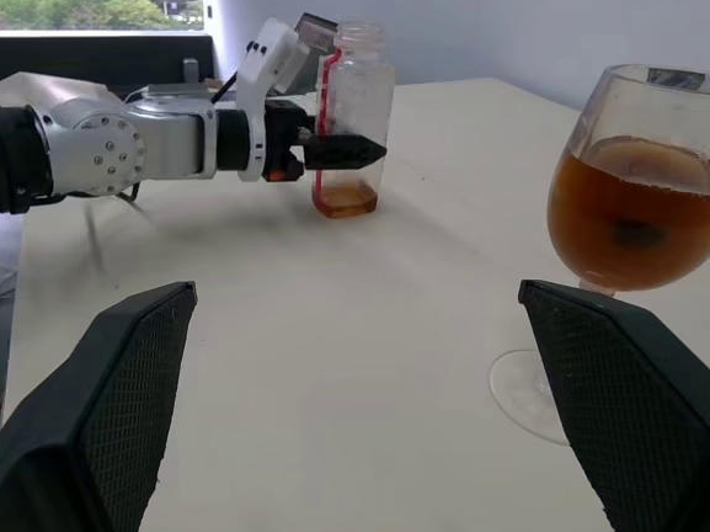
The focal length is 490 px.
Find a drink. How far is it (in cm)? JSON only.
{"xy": [629, 205], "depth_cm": 19.1}
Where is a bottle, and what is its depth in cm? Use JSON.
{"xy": [356, 75], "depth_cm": 37.8}
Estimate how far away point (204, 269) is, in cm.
38.4
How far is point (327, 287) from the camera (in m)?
0.37
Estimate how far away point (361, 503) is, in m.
0.23
